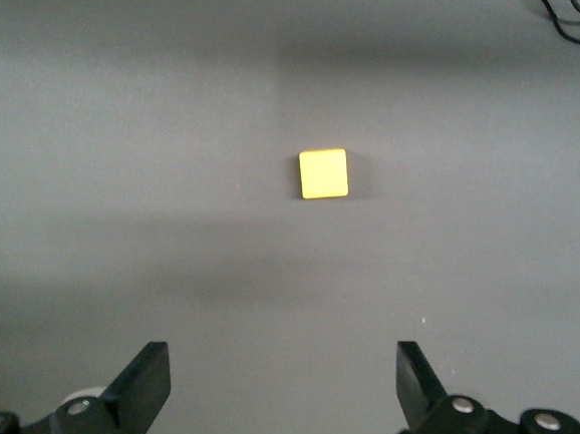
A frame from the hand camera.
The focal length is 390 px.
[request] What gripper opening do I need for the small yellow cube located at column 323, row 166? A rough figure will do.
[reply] 49 mm
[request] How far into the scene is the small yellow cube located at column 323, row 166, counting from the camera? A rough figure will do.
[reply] 425 mm
